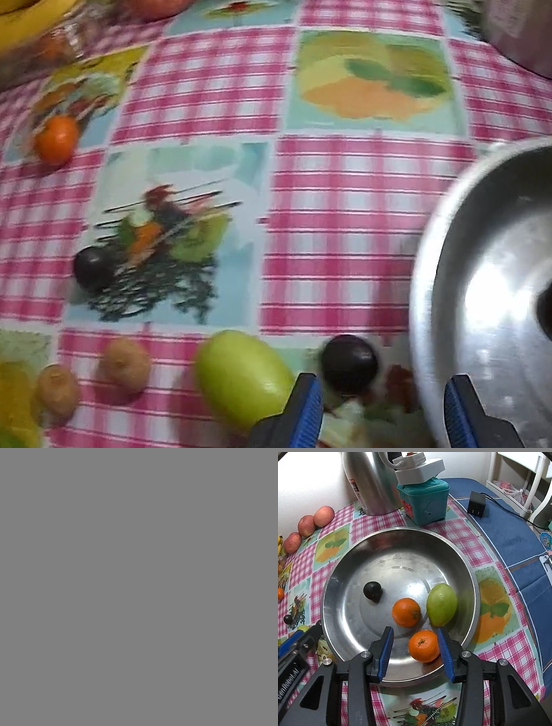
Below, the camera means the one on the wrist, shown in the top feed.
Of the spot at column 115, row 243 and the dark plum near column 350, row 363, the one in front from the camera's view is the dark plum near column 350, row 363.
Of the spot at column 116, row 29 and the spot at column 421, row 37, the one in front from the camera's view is the spot at column 421, row 37.
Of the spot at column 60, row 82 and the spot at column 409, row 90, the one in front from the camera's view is the spot at column 409, row 90.
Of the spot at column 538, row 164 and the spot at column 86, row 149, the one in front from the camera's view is the spot at column 538, row 164.
